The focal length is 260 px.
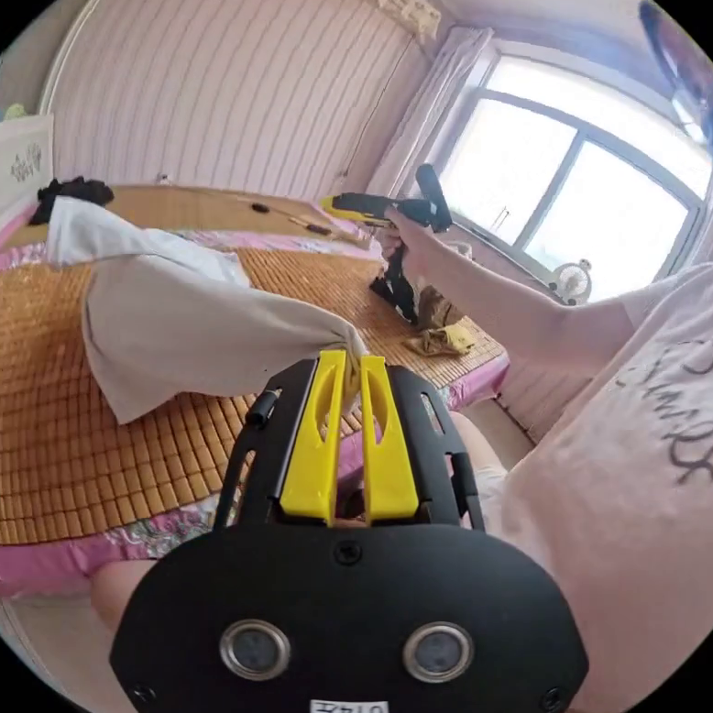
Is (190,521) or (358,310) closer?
(190,521)

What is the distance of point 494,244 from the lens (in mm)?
1911

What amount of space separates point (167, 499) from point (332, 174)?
275.0 centimetres

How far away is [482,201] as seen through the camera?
6.534 feet

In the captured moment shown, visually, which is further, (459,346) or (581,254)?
(581,254)

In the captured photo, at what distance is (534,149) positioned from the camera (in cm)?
146.5

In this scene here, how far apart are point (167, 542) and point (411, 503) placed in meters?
0.435

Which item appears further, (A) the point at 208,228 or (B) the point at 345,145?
(B) the point at 345,145

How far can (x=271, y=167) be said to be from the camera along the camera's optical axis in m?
1.812

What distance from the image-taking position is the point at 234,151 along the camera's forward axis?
5.013 ft

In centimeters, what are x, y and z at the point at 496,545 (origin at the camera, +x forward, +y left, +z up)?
(4.6, -3.3, -4.5)

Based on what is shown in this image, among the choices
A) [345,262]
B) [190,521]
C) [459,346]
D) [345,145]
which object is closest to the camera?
[190,521]

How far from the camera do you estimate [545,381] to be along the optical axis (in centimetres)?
166.5

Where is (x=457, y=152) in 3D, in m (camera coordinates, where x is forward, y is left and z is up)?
(2.017, -1.034, 2.081)

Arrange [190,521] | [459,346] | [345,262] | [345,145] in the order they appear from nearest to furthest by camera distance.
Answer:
[190,521], [459,346], [345,262], [345,145]

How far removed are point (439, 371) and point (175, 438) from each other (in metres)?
0.793

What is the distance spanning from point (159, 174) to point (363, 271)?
178.1 cm

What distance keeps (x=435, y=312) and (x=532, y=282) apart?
4.345ft

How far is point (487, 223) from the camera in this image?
2.017 metres

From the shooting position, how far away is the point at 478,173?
6.346 feet

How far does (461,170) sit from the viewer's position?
205.6 centimetres

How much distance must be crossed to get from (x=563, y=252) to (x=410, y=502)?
2433 millimetres

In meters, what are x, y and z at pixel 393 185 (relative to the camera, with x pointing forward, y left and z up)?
(2.208, -0.365, 1.690)
